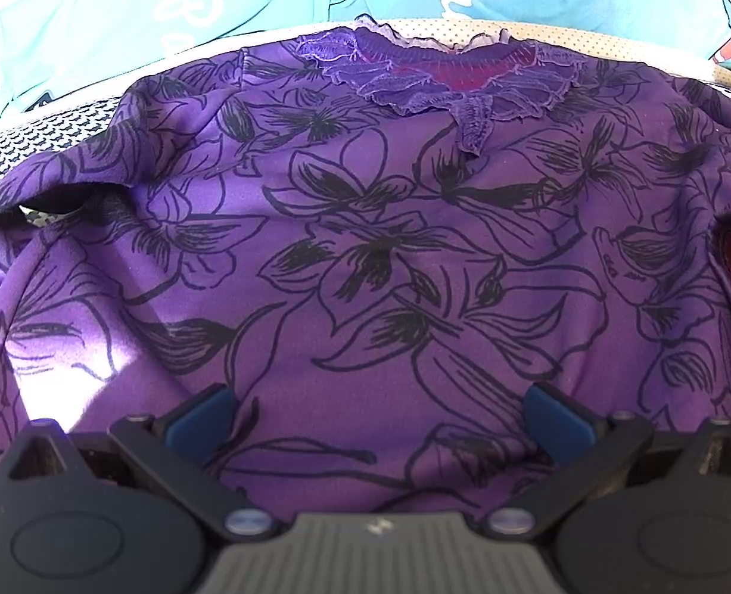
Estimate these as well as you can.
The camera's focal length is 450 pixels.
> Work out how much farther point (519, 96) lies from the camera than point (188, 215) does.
Compared with point (188, 215), point (519, 96) is farther from the lens by 6.9 cm.
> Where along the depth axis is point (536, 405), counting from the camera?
The camera is separated from point (536, 405) by 12.4 cm.
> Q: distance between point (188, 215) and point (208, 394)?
Straight-line distance, point (188, 215) to point (208, 394): 14.5 cm.
